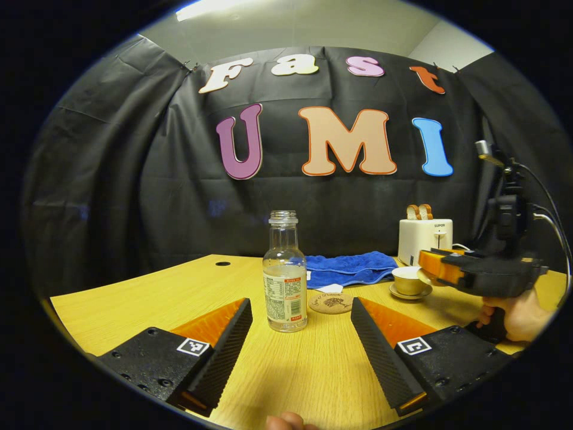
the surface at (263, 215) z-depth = 27.3 in
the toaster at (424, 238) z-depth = 15.8 in
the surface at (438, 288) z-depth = 11.5 in
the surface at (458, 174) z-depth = 20.4 in
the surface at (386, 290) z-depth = 13.5 in
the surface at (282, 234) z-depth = 9.3 in
